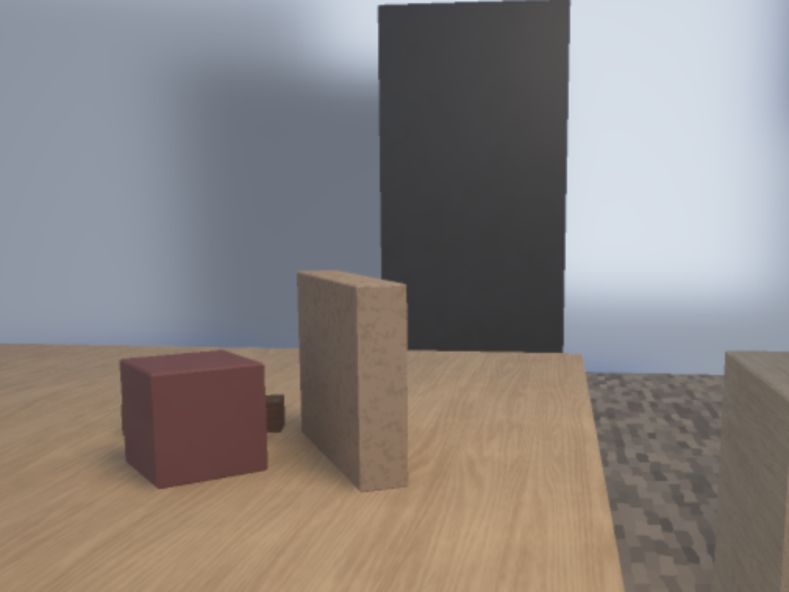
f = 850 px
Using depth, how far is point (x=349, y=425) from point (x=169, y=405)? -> ~94 millimeters
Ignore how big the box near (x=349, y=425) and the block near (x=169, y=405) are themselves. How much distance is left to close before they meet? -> ~37 millimeters
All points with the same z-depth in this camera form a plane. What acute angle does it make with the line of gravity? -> ~5°
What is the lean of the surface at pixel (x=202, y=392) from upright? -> ~0°
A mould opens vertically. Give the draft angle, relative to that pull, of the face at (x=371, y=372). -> ~0°
